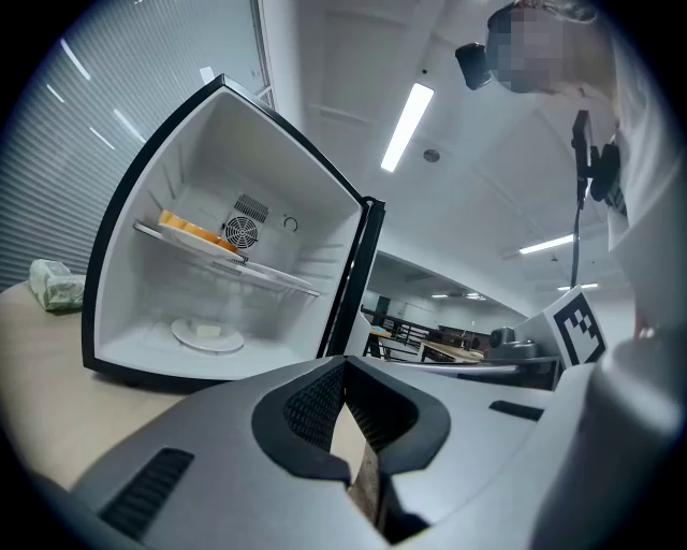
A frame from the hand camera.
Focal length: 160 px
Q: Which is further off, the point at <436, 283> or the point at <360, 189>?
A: The point at <436, 283>.
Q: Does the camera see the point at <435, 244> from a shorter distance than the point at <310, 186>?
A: Nope.
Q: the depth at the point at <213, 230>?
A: 31.8 centimeters.
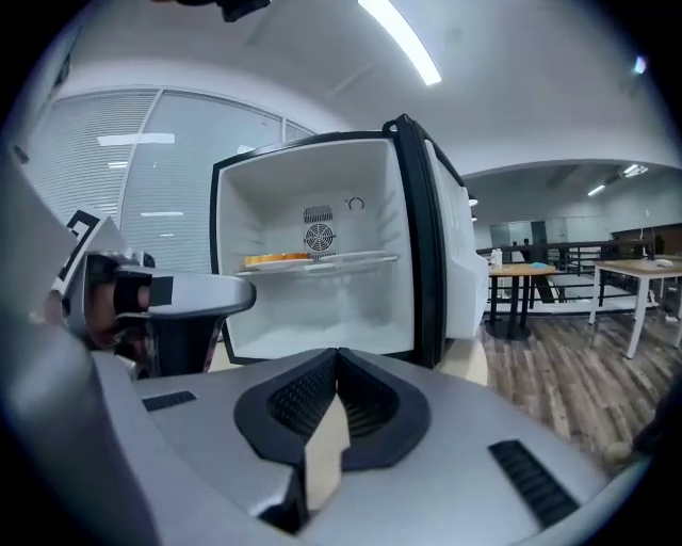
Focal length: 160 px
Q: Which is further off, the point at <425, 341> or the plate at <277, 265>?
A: The plate at <277, 265>.
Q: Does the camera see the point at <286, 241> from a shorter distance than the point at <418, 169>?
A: Nope.
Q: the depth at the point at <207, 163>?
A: 73.7 centimeters.
